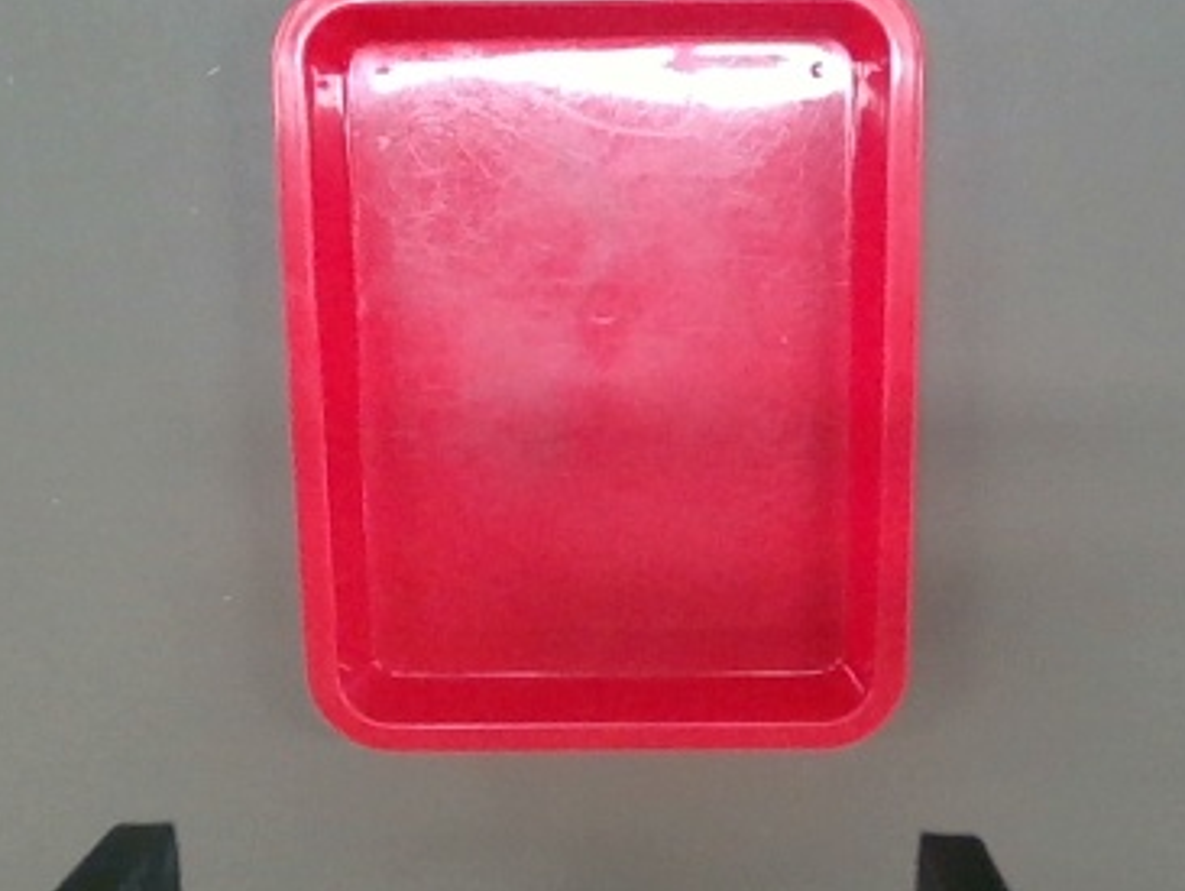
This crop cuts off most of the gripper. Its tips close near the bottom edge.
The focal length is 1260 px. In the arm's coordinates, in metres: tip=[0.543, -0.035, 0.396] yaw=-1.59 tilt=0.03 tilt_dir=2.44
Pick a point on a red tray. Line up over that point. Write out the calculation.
Red tray: at (603, 212)
Where the gripper would land: (626, 413)
Error right in the picture ≈ -0.010 m
Error up in the picture ≈ 0.089 m
Picture right, in the arm's axes = (cos(yaw), sin(yaw)) = (cos(-1.59), sin(-1.59)) = (-0.019, -1.000)
Picture up, in the arm's axes = (-sin(yaw), cos(yaw)) = (1.000, -0.019)
Move = error right × picture right + error up × picture up = -0.010 × (-0.019, -1.000) + 0.089 × (1.000, -0.019) = (0.089, 0.008) m
Goal = tip + move = (0.543, -0.035) + (0.089, 0.008) = (0.632, -0.027) m
Length of the move = √(0.089² + 0.008²) = 0.089 m
Already lined up (within 0.02 m)? 0.089 ≥ 0.02, so no
